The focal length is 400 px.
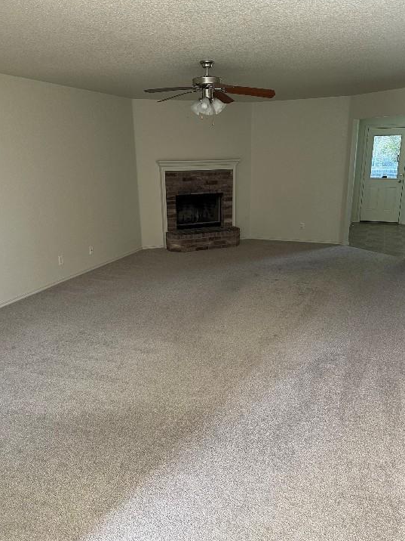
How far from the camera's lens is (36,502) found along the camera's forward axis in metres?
1.89

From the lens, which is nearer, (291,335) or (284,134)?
(291,335)

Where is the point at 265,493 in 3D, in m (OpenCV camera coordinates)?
(0.30, 1.05, 1.92)

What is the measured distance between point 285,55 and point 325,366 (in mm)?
2548

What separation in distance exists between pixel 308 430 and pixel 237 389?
570 mm

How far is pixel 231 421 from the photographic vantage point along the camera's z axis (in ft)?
7.99

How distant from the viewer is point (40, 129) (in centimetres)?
455

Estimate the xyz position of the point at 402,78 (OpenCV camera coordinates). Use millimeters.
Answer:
(2298, -2198, 4634)

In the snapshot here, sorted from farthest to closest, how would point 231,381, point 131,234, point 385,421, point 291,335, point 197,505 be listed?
point 131,234, point 291,335, point 231,381, point 385,421, point 197,505

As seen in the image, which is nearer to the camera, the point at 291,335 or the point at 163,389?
the point at 163,389

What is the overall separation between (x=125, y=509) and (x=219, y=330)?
1.97 meters

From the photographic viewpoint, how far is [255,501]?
1.88m

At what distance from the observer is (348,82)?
4822mm

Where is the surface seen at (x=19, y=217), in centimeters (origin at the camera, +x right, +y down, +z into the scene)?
(-199, -58, 438)

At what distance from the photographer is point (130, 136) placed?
6.11 m

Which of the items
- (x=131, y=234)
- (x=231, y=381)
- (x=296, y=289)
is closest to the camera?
(x=231, y=381)

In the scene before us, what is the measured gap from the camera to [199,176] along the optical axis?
6.62 meters

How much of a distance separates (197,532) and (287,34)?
2.97m

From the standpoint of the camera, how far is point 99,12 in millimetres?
2274

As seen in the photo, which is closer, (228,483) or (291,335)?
(228,483)

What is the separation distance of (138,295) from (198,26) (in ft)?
9.17

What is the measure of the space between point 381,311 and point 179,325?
1983 mm

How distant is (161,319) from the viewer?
3.92 m
